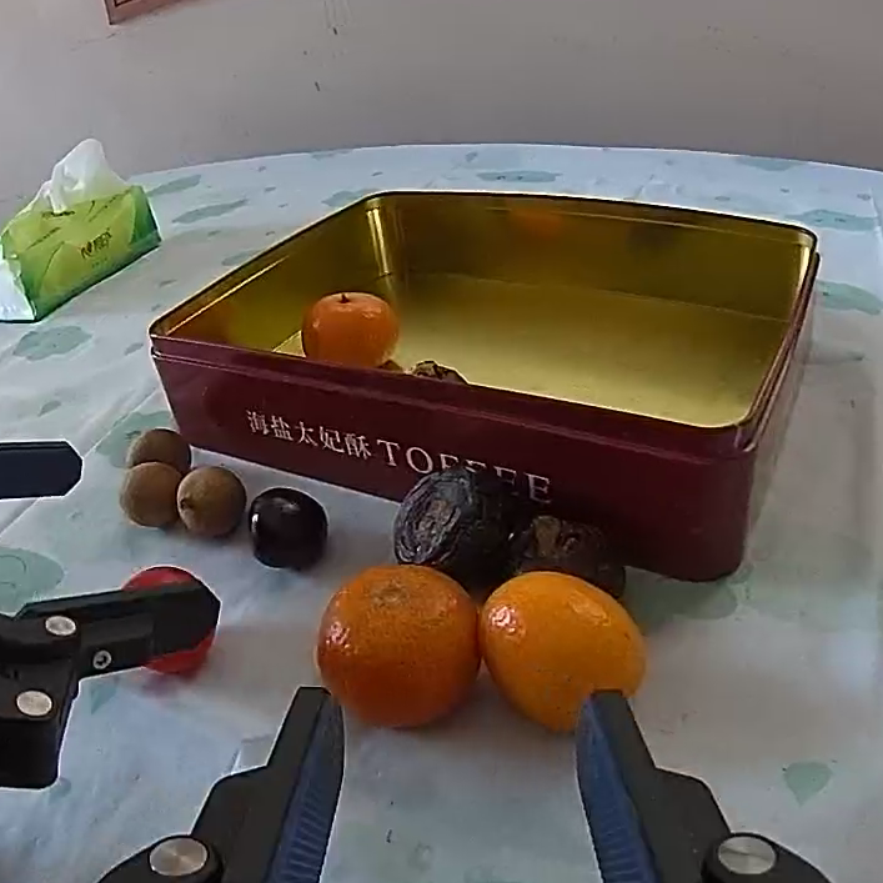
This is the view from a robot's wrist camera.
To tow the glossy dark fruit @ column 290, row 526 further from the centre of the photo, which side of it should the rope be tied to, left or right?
left

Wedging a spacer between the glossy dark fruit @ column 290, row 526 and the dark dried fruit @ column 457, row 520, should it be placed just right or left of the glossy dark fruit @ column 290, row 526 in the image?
right

